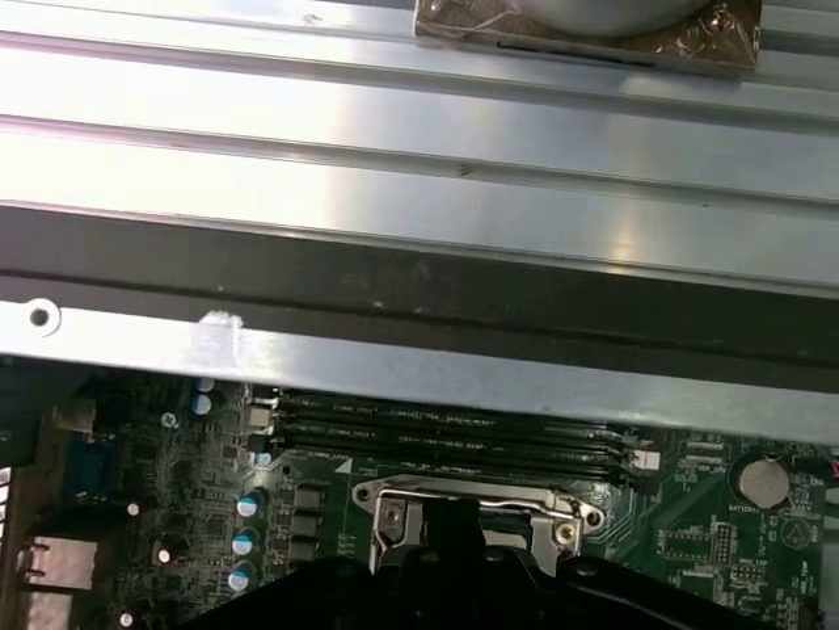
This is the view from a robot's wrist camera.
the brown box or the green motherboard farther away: the brown box
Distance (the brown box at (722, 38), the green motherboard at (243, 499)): 0.293 m
